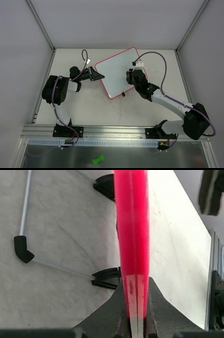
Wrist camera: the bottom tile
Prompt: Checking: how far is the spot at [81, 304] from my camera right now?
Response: 29.2 centimeters or so.

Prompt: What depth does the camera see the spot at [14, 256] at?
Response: Its depth is about 25.1 centimeters.

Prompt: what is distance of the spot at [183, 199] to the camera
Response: It's roughly 71.7 centimeters from the lens.

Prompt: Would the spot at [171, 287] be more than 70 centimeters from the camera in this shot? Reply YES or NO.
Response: NO

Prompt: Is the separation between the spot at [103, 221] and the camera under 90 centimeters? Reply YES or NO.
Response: YES

